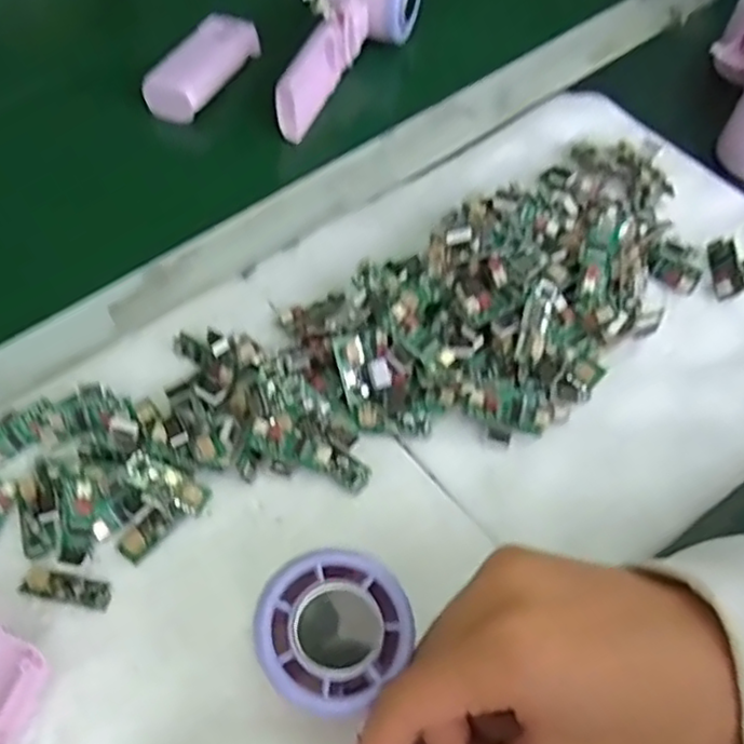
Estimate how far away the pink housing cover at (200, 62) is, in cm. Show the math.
Edges: (153, 115), (249, 21)
Physical size ≈ 9.5 cm
Size in the image = sqrt((249 - 153)^2 + (115 - 21)^2) = 134 px
Focal length ≈ 700 px
Distance = focal length * physical size / size in the image = 700 * 9.5 / 134 = 49.6 cm
